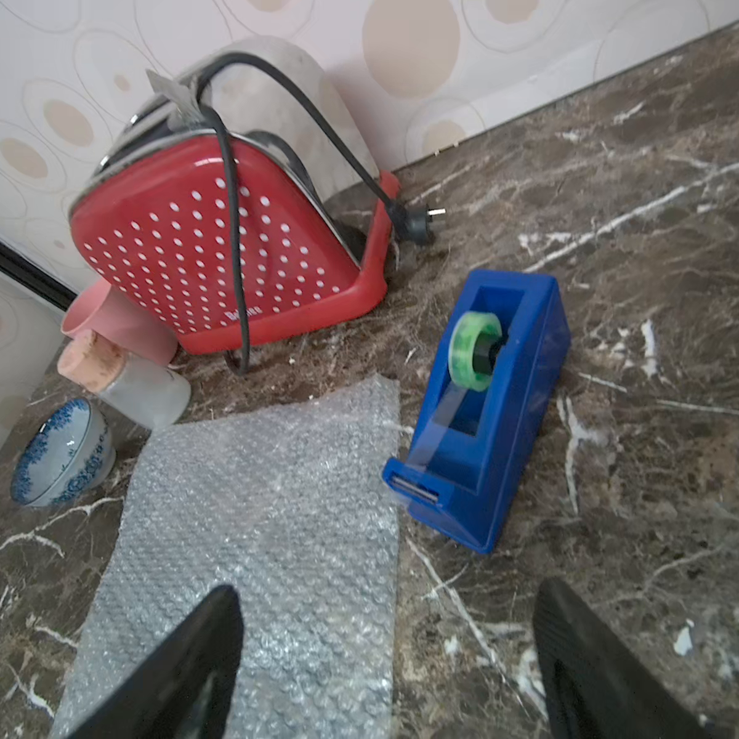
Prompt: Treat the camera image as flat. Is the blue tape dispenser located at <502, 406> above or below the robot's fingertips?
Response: Above.

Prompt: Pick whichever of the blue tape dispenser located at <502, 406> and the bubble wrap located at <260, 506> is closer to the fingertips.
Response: The blue tape dispenser.

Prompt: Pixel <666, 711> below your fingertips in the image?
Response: Yes.

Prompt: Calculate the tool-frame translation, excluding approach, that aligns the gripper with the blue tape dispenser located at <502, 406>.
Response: 62 mm to the right; 32 mm down.

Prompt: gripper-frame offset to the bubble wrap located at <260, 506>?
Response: 109 mm to the left; 166 mm down; 200 mm forward.

